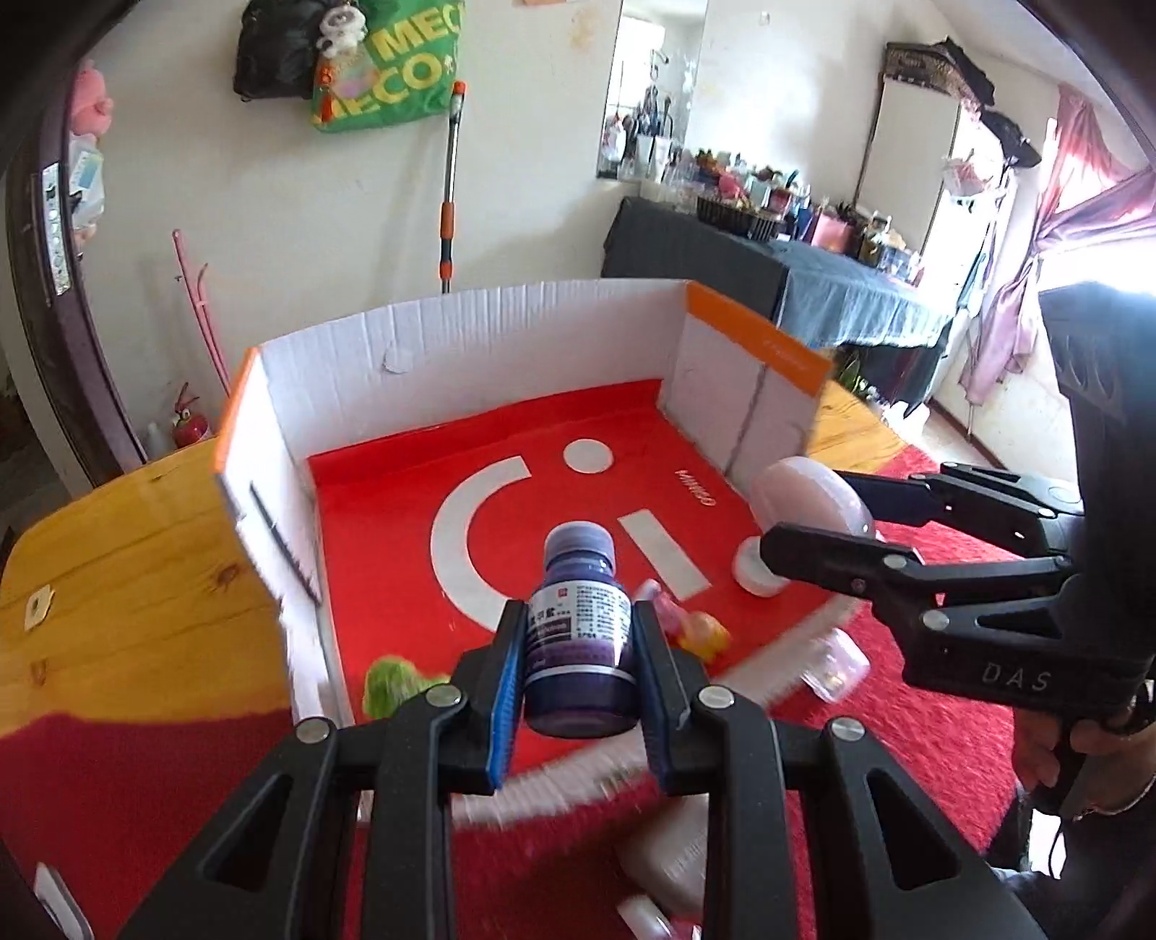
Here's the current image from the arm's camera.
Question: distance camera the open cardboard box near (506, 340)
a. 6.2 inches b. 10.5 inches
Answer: b

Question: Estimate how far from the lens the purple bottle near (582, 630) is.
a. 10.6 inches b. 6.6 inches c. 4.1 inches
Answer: c

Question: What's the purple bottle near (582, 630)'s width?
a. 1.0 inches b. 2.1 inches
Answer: a

